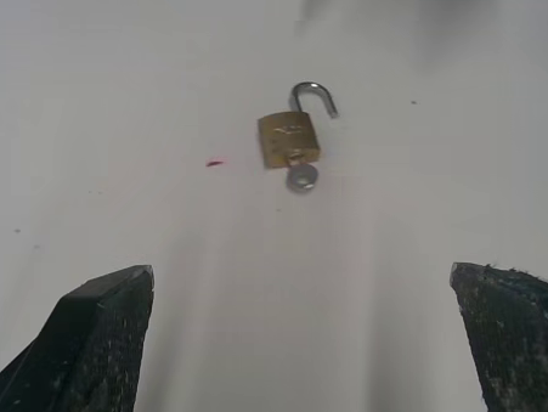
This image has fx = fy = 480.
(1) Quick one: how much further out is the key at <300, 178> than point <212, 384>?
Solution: 48 millimeters
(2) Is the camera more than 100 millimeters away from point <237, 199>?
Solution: Yes
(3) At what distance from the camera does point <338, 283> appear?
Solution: 175 millimeters
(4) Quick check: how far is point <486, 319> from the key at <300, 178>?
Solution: 123 millimeters
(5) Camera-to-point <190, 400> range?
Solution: 153 millimeters
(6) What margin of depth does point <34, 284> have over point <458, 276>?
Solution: 77 millimeters
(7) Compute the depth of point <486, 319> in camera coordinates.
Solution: 89 millimeters
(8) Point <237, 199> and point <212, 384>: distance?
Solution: 76 millimeters
